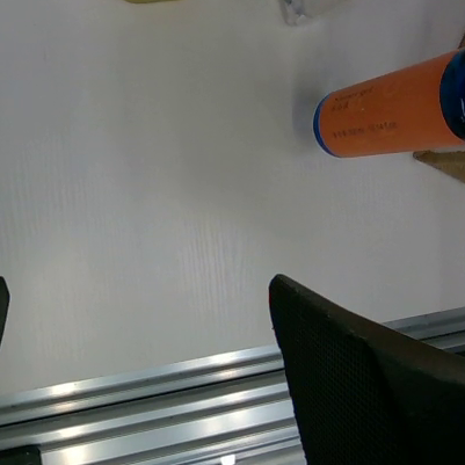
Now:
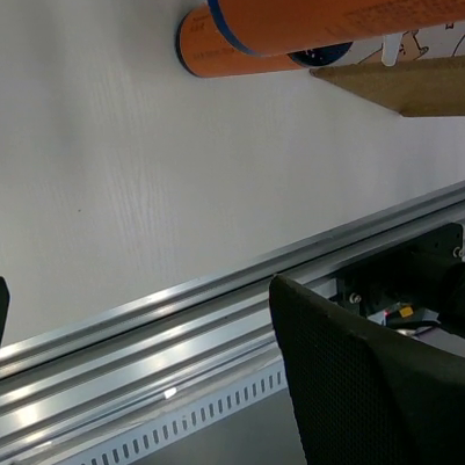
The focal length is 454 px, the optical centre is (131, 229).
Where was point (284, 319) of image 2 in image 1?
on the gripper
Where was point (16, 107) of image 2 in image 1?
[136, 162]
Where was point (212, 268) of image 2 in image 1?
hidden
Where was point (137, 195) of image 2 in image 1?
[232, 253]
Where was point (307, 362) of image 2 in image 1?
on the gripper
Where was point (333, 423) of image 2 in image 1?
on the gripper
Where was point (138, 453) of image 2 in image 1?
out of view
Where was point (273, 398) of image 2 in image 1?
out of view
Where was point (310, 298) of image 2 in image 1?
on the gripper
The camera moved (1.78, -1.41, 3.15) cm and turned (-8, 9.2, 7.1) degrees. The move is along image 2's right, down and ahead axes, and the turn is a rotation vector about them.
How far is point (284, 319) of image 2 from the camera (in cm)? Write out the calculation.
Match in image 1: it moves with the camera, so can't triangulate
Depth by eye ≈ 13.4 cm
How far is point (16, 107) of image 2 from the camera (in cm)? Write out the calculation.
Match in image 1: (136, 162)
Lens distortion: small
Without the rotation = (136, 162) rotated by (8, -9.2, -7.1) degrees = (49, 99)
Parallax in x = 49 - 16 = 33 px
Pixels from centre = 49 - 131 = -82 px
Depth = (focal length * move right - pixels from centre * move ahead) / parallax = (454 * 1.78 - (-82) * 3.15) / 33 = (808.12 - (-258.3)) / 33 = 1066.42 / 33 = 32.3 cm
